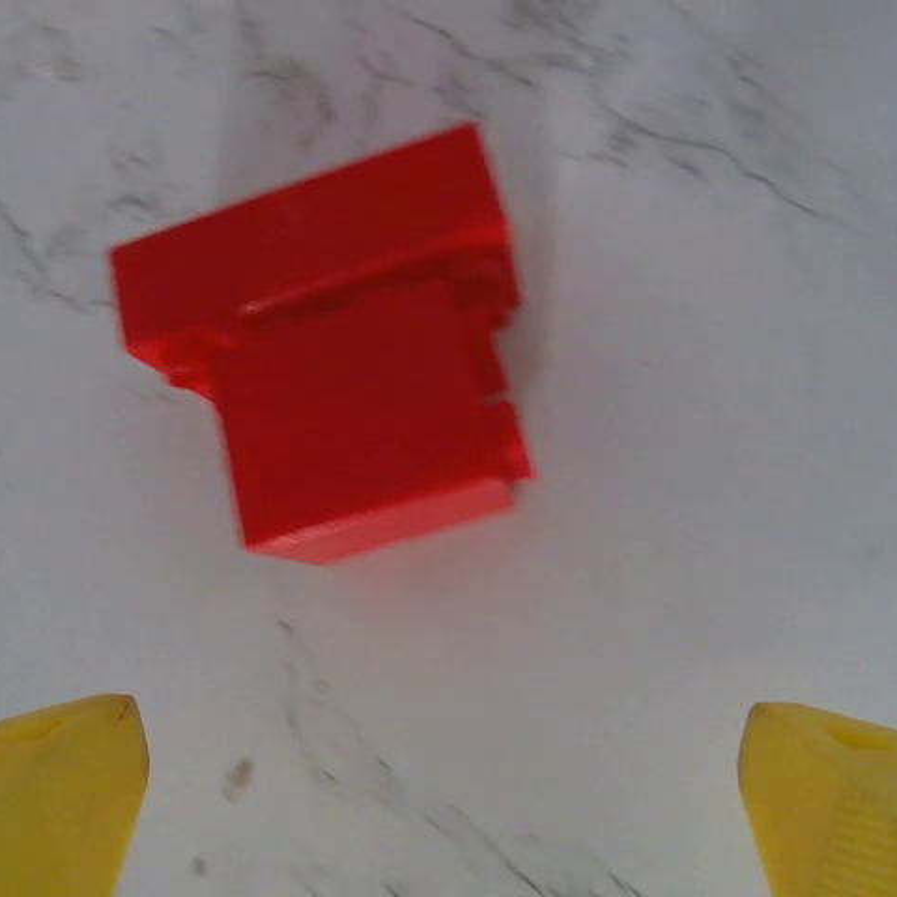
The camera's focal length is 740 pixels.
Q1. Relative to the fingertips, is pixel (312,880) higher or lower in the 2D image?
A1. lower

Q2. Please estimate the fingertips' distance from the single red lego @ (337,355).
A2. 2.2 in

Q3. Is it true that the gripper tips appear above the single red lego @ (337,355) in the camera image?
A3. no

